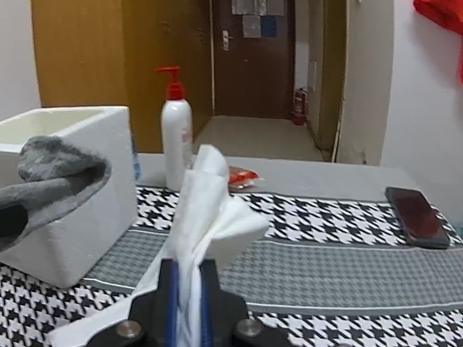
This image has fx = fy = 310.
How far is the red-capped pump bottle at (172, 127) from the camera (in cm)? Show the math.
Real size ≈ 5.0 cm
Endpoints: (160, 128), (192, 127)
Apparent size = √((192 - 160)² + (128 - 127)²) = 32 px
Depth = focal length · real size / apparent size = 310 · 5.0 / 32 = 48.4 cm
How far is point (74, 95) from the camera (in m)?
1.59
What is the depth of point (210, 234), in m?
0.12
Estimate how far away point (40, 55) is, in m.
1.52
